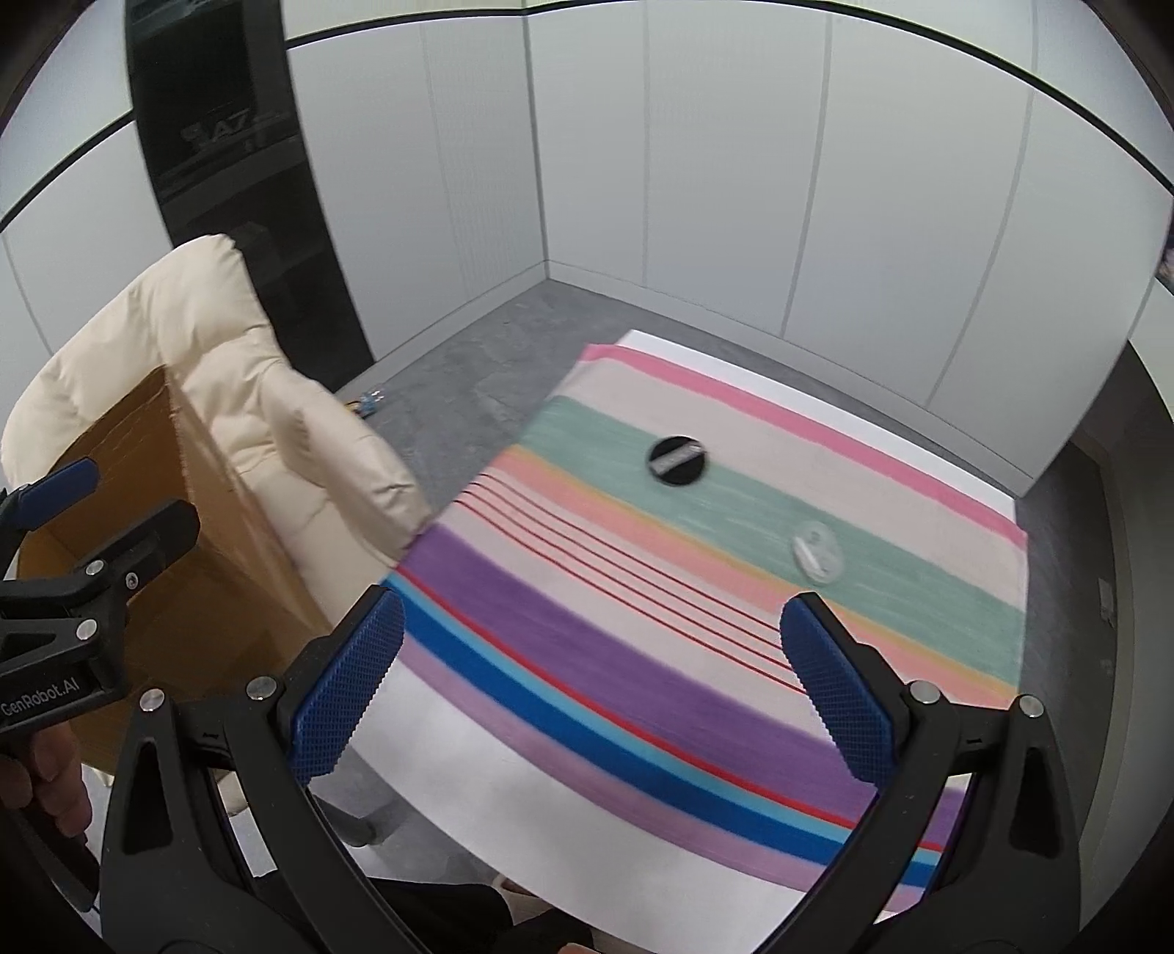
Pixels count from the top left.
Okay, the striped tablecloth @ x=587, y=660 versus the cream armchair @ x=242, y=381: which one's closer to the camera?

the striped tablecloth

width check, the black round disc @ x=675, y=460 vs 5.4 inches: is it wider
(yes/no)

no

